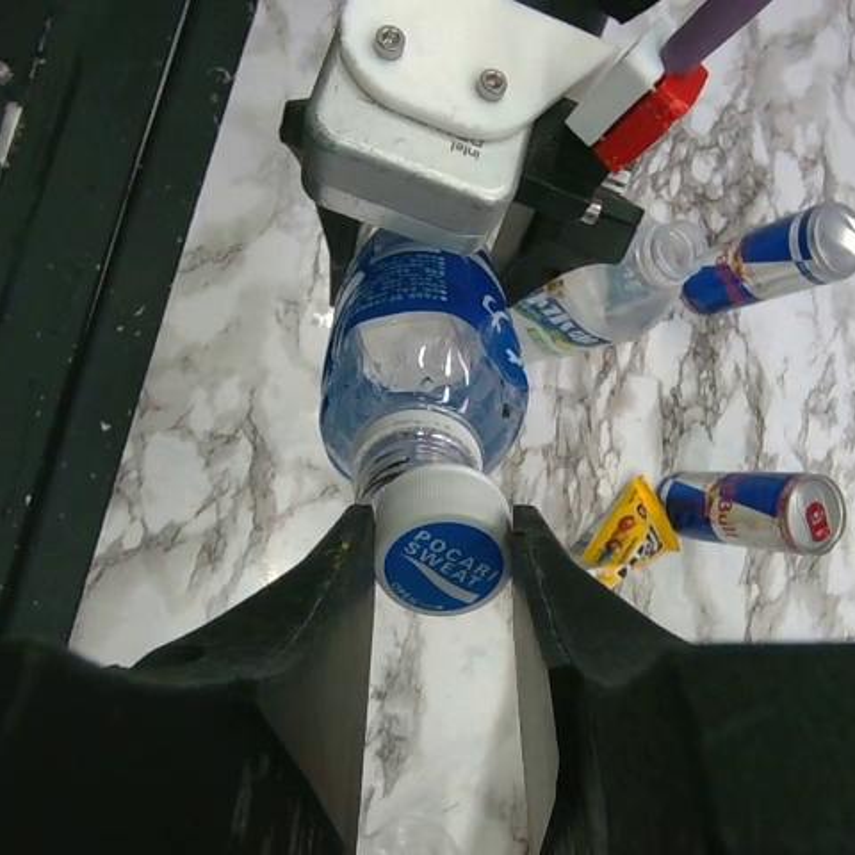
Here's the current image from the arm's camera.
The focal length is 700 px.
As seen in the frame, on which horizontal side of the yellow snack packet are the fingertips?
Options: left | right
left
With the yellow snack packet as the destination, does the bottle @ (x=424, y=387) travel closer to the camera or farther from the camera?
Options: closer | farther
farther
The bottle stays put; if you carried the yellow snack packet there, would you move it right or left across the image?
Options: left | right
left
In the image, does the yellow snack packet appear up or down from the bottle?
Options: down | up
down
